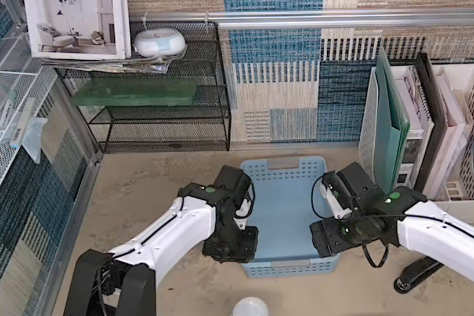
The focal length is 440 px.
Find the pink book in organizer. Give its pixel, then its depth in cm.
(448, 167), 99.3 cm
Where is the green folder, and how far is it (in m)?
(391, 127), 0.831 m
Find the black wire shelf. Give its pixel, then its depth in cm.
(173, 95), 96.3 cm
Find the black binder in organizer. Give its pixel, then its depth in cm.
(426, 68), 93.9 cm
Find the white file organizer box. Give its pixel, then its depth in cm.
(453, 128), 83.9 cm
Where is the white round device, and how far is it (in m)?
(152, 42), 0.884 m
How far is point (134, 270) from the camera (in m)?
0.505
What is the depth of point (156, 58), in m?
0.801
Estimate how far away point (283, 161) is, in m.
1.092
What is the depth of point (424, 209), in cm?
62.2
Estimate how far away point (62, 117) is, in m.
1.124
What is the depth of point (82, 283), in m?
0.503
